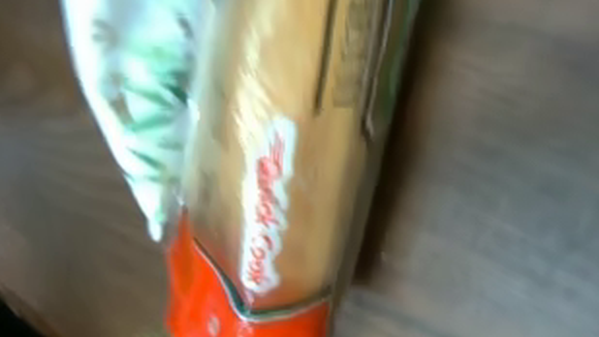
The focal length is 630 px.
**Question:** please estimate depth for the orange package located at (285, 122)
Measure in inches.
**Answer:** About 5.5 inches.

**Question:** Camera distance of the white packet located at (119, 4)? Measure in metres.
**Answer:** That's 0.179 metres.

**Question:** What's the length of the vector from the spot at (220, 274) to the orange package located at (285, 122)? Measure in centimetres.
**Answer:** ~5.6 centimetres

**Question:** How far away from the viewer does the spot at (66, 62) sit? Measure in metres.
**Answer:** 0.290 metres from the camera.

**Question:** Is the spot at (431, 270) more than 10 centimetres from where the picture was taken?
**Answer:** Yes.

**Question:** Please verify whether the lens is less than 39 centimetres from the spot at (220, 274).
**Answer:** Yes.

